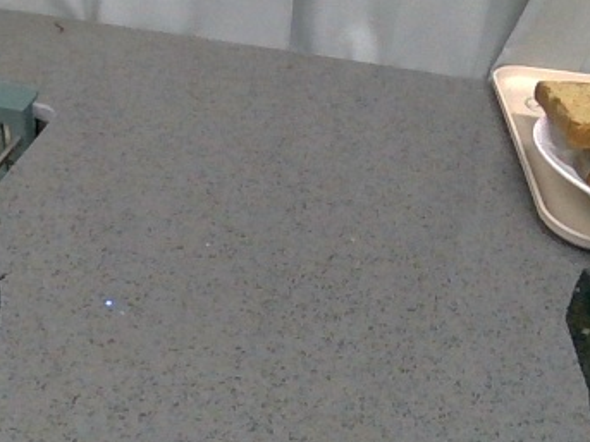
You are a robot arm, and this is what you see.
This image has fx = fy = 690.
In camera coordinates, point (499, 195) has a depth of 0.539 m.
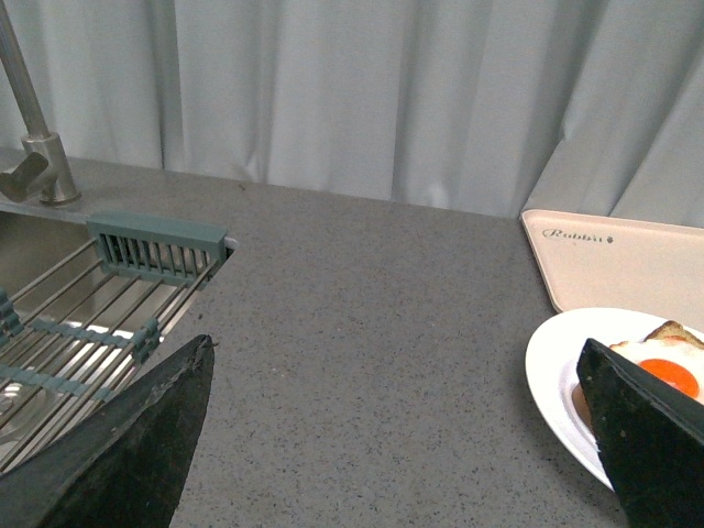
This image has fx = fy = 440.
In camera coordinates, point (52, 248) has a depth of 0.629 m.
